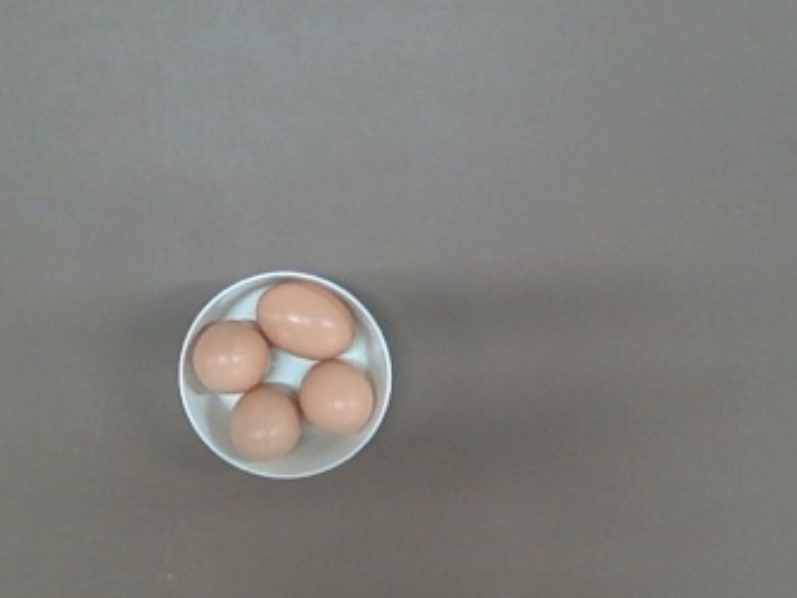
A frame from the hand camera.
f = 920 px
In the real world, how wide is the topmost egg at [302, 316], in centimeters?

3.9

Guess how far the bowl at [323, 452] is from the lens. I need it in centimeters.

53.2

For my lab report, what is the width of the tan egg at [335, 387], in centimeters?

4.3

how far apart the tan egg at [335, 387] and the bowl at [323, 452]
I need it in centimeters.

4.1

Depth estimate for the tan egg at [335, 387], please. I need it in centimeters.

51.7

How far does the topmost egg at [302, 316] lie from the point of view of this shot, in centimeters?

51.4

